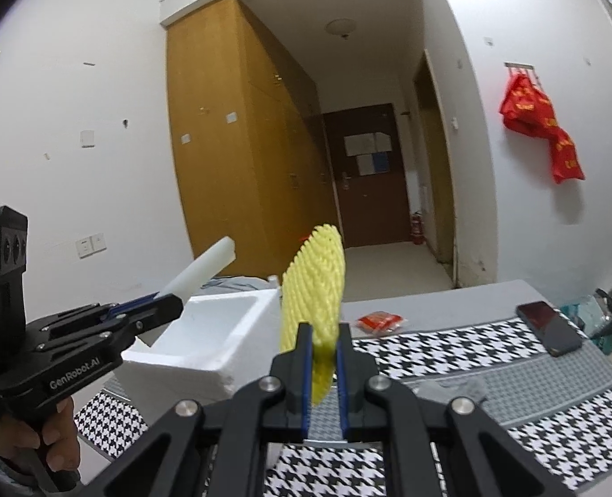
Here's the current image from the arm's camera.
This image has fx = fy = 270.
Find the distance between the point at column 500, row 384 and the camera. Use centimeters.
I'd estimate 26.7 cm.
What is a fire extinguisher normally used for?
It is used to put out small fires.
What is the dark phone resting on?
The dark phone is on the table with the houndstooth-patterned cloth.
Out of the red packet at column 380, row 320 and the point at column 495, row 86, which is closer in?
The red packet at column 380, row 320 is nearer the lens.
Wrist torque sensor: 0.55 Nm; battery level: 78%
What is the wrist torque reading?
0.55 Nm
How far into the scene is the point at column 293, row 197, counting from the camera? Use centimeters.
It's 212.0 cm away.
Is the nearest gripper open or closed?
Closed around a yellow object
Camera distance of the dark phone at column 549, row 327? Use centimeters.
I'd say 31.1 cm.
